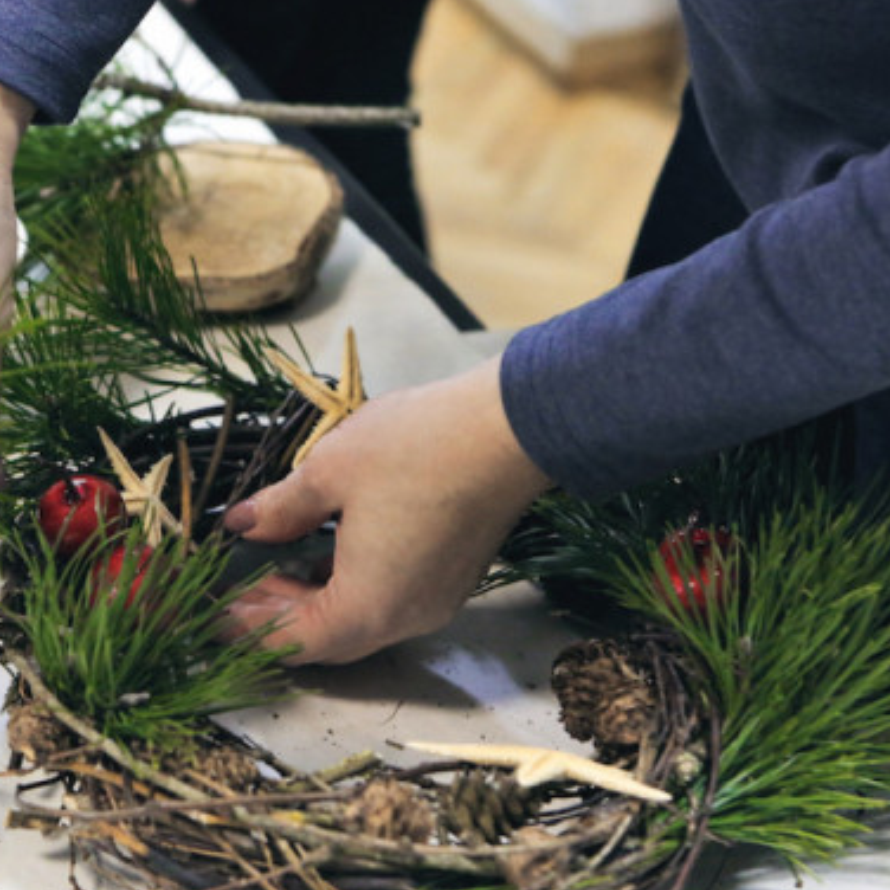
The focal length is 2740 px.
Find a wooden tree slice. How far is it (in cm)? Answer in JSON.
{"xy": [249, 223], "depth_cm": 154.3}
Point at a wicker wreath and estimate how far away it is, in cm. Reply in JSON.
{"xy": [368, 808], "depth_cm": 104.5}
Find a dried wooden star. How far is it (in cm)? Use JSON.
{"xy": [545, 768], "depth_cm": 105.8}
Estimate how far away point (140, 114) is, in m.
1.575
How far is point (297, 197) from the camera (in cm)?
156.2
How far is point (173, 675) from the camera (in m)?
1.098
